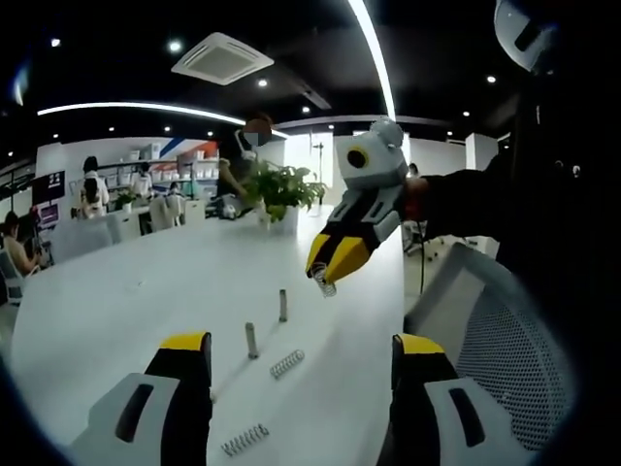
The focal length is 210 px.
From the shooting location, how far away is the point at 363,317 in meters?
0.345

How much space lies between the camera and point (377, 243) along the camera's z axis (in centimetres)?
19.3

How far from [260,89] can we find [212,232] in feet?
12.781

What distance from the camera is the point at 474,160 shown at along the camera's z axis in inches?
135.01

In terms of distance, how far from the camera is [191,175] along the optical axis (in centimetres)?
358.0

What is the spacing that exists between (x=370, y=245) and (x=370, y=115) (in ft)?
18.110

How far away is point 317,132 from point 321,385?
6303 millimetres

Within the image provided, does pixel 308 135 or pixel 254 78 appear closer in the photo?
pixel 254 78

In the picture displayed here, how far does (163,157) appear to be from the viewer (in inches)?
146.07

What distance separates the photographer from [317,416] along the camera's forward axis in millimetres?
162

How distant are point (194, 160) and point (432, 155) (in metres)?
5.835

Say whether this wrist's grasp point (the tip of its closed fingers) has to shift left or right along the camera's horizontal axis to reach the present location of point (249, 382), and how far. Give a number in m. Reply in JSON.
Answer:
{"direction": "left", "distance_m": 0.076}

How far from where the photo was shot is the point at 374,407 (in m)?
0.168

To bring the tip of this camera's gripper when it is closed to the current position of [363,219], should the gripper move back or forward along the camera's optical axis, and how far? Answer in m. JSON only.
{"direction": "forward", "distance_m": 0.086}

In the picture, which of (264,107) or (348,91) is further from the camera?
(264,107)

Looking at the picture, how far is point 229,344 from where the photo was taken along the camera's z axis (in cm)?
26.7

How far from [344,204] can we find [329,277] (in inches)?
4.10

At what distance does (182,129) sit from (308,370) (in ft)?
18.310

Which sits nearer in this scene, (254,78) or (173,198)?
(173,198)

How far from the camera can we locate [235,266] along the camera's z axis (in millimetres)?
557

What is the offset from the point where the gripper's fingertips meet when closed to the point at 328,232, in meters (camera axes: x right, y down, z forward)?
(0.018, -0.067, 0.102)

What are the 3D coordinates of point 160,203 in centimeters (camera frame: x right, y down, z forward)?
(-198.4, -49.8, 221.3)

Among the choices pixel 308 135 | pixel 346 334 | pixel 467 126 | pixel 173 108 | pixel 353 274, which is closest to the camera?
pixel 346 334

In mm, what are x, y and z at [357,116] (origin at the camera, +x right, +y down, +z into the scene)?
(1270, -3190, 4524)

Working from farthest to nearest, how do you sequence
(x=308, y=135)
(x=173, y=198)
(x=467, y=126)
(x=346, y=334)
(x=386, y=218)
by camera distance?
(x=308, y=135) > (x=467, y=126) > (x=173, y=198) > (x=346, y=334) > (x=386, y=218)

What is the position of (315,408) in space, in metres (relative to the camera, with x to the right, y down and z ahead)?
(0.008, 0.187, 0.173)

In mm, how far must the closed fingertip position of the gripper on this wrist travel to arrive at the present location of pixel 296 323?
232
